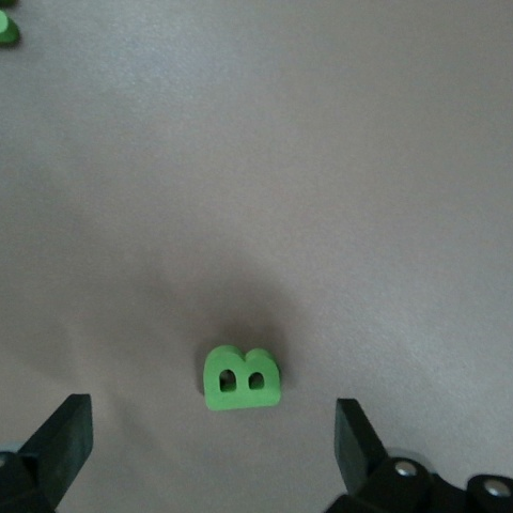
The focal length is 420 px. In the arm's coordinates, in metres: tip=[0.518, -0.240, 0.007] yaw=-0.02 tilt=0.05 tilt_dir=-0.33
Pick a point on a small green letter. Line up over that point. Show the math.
Small green letter: at (238, 379)
Spot straight below the gripper: (214, 409)
Offset right in the image ≈ 0.010 m
Offset up in the image ≈ 0.012 m
Image right, in the arm's axes = (cos(yaw), sin(yaw)) = (cos(-0.02), sin(-0.02)) = (1.000, -0.020)
Image up, in the arm's axes = (-sin(yaw), cos(yaw)) = (0.020, 1.000)
Move = offset right * image right + offset up * image up = 0.010 * (1.000, -0.020) + 0.012 * (0.020, 1.000) = (0.010, 0.012) m
Goal = tip + move = (0.518, -0.240) + (0.010, 0.012) = (0.528, -0.228) m
Distance to move = sqrt(0.010^2 + 0.012^2) = 0.016 m
Lined up to begin with (within 0.02 m)? 0.016 < 0.02, so yes
